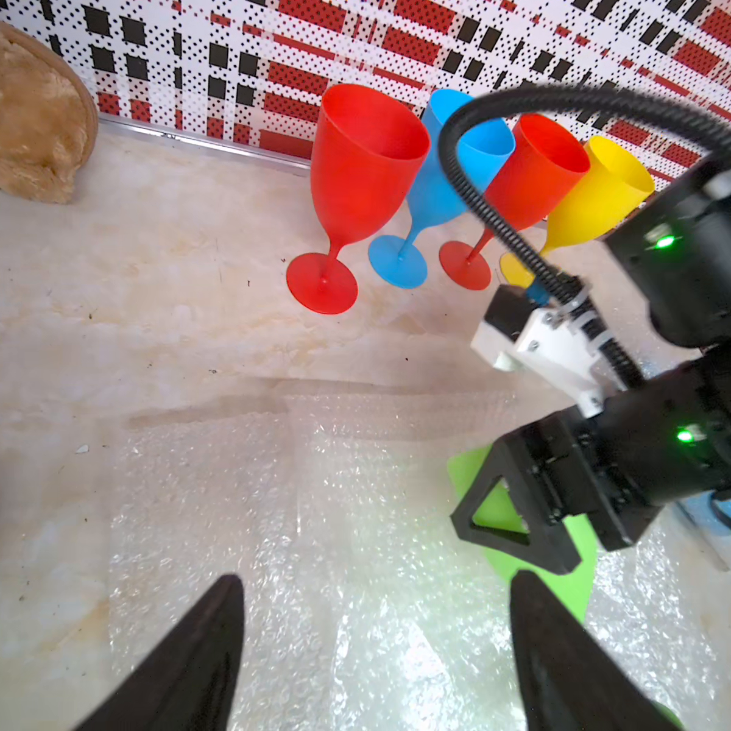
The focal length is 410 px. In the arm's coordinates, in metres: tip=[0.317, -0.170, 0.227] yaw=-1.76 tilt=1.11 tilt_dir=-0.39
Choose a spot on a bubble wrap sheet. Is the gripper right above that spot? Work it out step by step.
Bubble wrap sheet: at (305, 498)
Where the gripper would land: (252, 640)
Gap right in the image: about 0.025 m
Gap up in the image: about 0.086 m
Image right, in the arm's axes = (cos(yaw), sin(yaw)) = (cos(-1.76), sin(-1.76)) = (-0.188, -0.982)
Image up, in the arm's axes = (-sin(yaw), cos(yaw)) = (0.982, -0.188)
Move = gap right * image right + gap up * image up = 0.025 * (-0.188, -0.982) + 0.086 * (0.982, -0.188) = (0.080, -0.041) m
Goal = tip + move = (0.317, -0.170) + (0.080, -0.041) = (0.397, -0.211) m
Length of the move = sqrt(0.080^2 + (-0.041)^2) = 0.090 m
Lined up (within 0.02 m)? 0.090 >= 0.02, so no
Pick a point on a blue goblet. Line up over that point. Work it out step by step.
Blue goblet: at (427, 214)
Where the gripper would land: (252, 640)
Gap right in the image: about 0.104 m
Gap up in the image: about 0.329 m
Image right, in the arm's axes = (cos(yaw), sin(yaw)) = (cos(-1.76), sin(-1.76)) = (-0.188, -0.982)
Image up, in the arm's axes = (-sin(yaw), cos(yaw)) = (0.982, -0.188)
Move = gap right * image right + gap up * image up = 0.104 * (-0.188, -0.982) + 0.329 * (0.982, -0.188) = (0.304, -0.164) m
Goal = tip + move = (0.317, -0.170) + (0.304, -0.164) = (0.621, -0.334) m
Length of the move = sqrt(0.304^2 + (-0.164)^2) = 0.345 m
Lined up already (within 0.02 m)? 0.345 >= 0.02, so no
